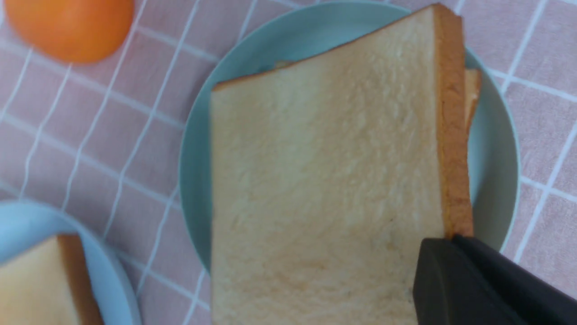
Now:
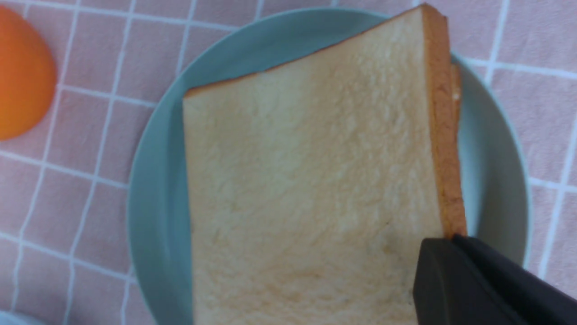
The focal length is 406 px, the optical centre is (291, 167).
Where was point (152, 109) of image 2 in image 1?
[214, 64]
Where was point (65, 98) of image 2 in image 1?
[137, 38]
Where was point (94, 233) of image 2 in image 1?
[145, 158]
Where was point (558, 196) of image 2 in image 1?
[543, 195]
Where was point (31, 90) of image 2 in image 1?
[116, 26]
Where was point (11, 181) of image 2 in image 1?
[77, 102]
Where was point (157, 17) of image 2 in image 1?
out of view
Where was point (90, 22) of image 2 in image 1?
out of view
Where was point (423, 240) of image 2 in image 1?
on the gripper
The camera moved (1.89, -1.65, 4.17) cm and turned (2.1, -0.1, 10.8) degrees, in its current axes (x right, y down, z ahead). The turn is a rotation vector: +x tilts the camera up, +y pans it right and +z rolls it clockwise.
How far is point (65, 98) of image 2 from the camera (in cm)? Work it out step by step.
Same point in image 1: (137, 38)
Lens distortion: small
With the camera's turn undone = (137, 38) rotated by (-2.1, 0.1, -10.8) degrees = (119, 85)
Shift in x = 119 - 65 = 54 px
Pixels from centre = 119 - 291 = -172 px
Depth = (focal length * move right - pixels from centre * move ahead) / shift = (406 * 1.89 - (-172) * 4.17) / 54 = (767.34 - (-717.24)) / 54 = 1484.58 / 54 = 27.5 cm
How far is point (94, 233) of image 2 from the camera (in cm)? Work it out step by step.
Same point in image 1: (145, 158)
Lens distortion: small
With the camera's turn undone = (145, 158) rotated by (-2.1, 0.1, -10.8) degrees = (148, 200)
Shift in x = 148 - 94 = 54 px
Pixels from centre = 148 - 291 = -143 px
Depth = (focal length * move right - pixels from centre * move ahead) / shift = (406 * 1.89 - (-143) * 4.17) / 54 = (767.34 - (-596.31)) / 54 = 1363.65 / 54 = 25.3 cm
